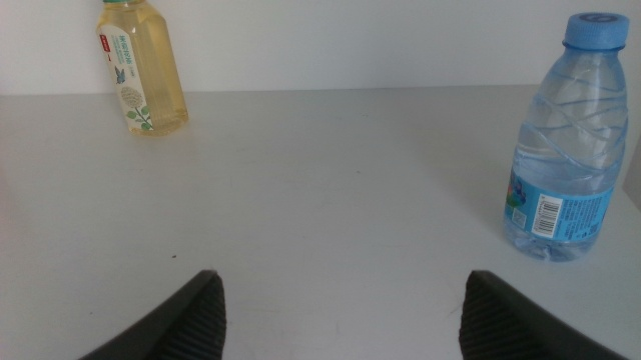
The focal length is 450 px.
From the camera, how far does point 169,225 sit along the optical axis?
393 mm

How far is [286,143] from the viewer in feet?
1.656

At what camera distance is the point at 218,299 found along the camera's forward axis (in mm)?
111

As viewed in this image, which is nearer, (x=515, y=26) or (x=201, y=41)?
(x=515, y=26)

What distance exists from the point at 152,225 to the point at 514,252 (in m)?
0.296

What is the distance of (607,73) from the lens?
0.866 feet

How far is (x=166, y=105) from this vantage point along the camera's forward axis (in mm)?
527

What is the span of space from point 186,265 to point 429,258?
18.6cm

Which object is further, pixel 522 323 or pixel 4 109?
pixel 4 109

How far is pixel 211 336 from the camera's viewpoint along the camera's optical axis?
0.344 feet

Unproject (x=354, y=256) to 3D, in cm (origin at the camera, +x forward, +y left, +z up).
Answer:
(34.8, -2.5, -6.0)

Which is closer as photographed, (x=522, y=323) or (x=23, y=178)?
(x=522, y=323)

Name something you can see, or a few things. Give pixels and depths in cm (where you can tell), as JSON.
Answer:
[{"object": "yellow tea bottle", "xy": [143, 70], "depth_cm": 49.3}, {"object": "clear water bottle", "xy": [563, 145]}]

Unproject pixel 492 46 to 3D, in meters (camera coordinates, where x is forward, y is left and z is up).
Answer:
(0.575, -0.216, 0.167)

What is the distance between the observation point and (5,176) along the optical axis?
0.476 m

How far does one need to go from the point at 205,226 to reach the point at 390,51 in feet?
1.131

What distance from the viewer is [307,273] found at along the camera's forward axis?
13.26 inches

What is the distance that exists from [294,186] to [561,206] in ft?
0.743
